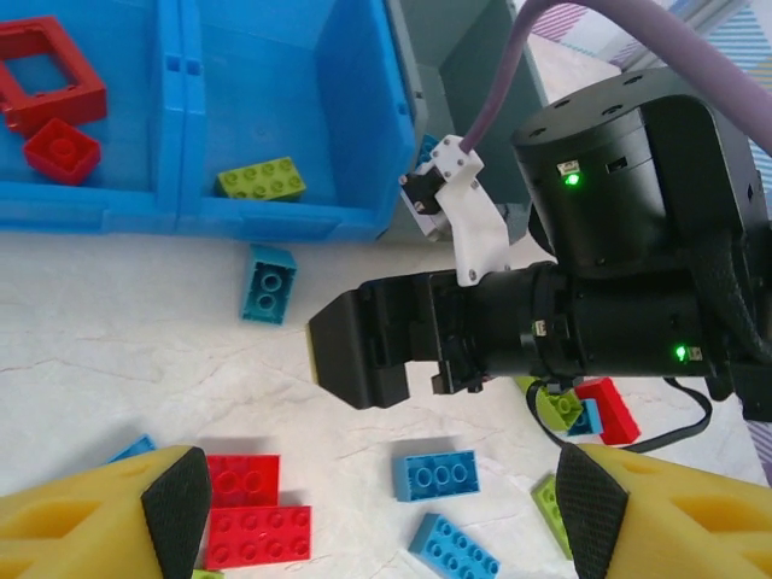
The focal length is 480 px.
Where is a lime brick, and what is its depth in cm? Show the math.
Position in the image: (262, 179)
Opposite edges: (216, 179), (302, 179)
Apparent span = 302 - 216 = 86 px
True span ≈ 6.7 cm
Depth = focal length × true span / apparent span = 480 × 6.7 / 86 = 37.4 cm
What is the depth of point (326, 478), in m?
0.34
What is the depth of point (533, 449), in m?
0.43
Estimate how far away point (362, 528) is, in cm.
33.6
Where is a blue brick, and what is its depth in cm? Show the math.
Position in the image: (440, 474)
Opposite edges: (433, 454), (437, 497)
Apparent span = √((437 - 433)² + (497 - 454)²) = 43 px
True span ≈ 3.1 cm
Depth = focal length × true span / apparent span = 480 × 3.1 / 43 = 34.6 cm
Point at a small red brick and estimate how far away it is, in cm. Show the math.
Position in the image: (60, 151)
Opposite edges: (48, 176), (76, 129)
Apparent span = √((76 - 48)² + (176 - 129)²) = 55 px
True span ≈ 3.7 cm
Depth = focal length × true span / apparent span = 480 × 3.7 / 55 = 32.3 cm
